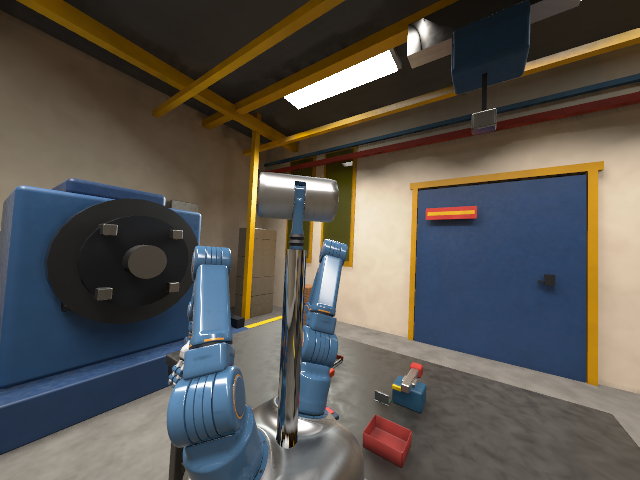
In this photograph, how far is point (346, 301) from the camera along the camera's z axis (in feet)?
16.774

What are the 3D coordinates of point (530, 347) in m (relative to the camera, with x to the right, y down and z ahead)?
(2.973, 1.518, 3.356)

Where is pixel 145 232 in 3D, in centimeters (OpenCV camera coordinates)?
(-174.8, -7.5, 238.0)

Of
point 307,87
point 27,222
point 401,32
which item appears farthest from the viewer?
point 307,87

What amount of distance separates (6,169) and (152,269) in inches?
114.73

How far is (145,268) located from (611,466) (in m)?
3.057

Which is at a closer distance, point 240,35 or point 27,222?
point 27,222

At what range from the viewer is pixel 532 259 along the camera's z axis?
3399 mm

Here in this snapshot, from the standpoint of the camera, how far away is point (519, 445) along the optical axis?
0.875 metres

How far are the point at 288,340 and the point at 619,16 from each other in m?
5.123

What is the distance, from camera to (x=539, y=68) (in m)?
2.869

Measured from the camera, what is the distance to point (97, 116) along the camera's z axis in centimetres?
386.2

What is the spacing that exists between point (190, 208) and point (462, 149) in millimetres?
5314

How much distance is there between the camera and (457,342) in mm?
3857

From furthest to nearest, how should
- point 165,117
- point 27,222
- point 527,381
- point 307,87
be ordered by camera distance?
point 165,117 → point 307,87 → point 527,381 → point 27,222

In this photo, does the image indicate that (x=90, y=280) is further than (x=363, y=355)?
Yes

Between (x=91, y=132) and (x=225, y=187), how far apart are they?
2.442 m

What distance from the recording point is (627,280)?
2940 mm

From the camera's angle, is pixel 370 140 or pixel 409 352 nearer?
pixel 409 352

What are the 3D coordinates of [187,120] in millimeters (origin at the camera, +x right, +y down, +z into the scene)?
(-2802, -2527, 5026)

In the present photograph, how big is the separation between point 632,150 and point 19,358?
6708mm

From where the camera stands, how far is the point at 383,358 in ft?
5.052

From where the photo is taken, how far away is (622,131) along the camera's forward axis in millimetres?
3035
